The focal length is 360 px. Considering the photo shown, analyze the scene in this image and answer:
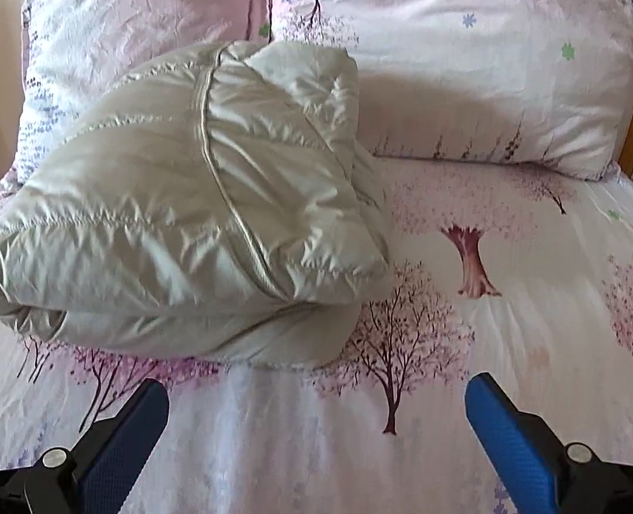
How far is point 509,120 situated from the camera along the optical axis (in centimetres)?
38.7

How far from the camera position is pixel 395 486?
0.539 ft

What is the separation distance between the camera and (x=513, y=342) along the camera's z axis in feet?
0.769

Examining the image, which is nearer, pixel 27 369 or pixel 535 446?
pixel 535 446

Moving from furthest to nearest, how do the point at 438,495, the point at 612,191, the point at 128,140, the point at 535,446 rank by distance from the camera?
1. the point at 612,191
2. the point at 128,140
3. the point at 438,495
4. the point at 535,446

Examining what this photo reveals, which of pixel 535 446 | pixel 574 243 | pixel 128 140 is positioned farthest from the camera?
pixel 574 243

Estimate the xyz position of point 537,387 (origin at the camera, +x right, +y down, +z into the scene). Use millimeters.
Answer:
(154, 88, 204)

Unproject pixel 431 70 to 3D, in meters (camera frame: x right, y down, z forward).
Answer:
(0.137, -0.226, 0.376)

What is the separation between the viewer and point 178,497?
0.158 m

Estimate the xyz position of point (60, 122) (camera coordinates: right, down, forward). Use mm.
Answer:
(-391, -213, 423)

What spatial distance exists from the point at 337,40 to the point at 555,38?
27.9cm

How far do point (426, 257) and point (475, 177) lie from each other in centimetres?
19.2

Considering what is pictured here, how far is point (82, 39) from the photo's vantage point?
38.3cm

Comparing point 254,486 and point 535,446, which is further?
point 254,486

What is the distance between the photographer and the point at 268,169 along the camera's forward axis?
193 millimetres

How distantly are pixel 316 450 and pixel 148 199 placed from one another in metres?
0.163

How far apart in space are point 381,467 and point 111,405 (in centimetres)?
17.9

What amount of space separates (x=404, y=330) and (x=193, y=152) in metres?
0.183

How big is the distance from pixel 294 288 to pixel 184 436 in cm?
11.8

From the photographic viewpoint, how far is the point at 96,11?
36.5cm

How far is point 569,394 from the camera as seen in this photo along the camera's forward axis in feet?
0.644

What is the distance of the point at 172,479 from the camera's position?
0.546 feet

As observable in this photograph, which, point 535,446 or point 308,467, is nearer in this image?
point 535,446
